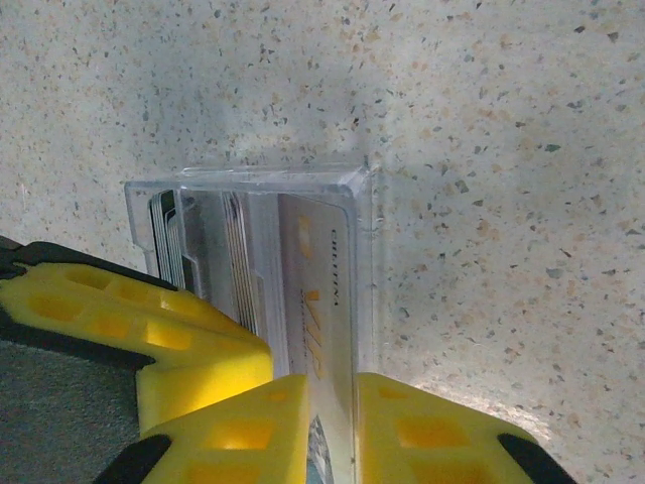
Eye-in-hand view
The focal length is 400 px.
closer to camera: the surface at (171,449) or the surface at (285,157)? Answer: the surface at (171,449)
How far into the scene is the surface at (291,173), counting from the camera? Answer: 6.2 inches
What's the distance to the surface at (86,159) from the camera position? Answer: 8.8 inches
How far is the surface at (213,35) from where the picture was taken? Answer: 6.5 inches
